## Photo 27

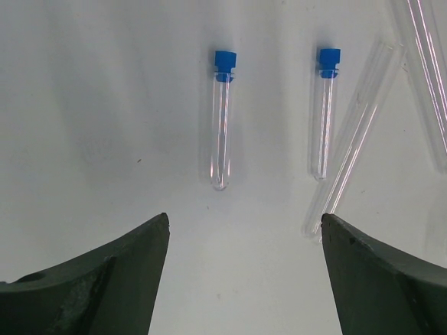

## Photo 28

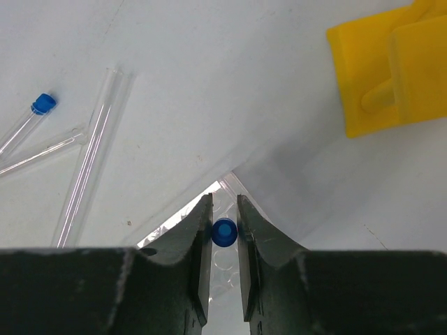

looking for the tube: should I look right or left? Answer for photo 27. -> Right.
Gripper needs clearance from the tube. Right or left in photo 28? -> Right.
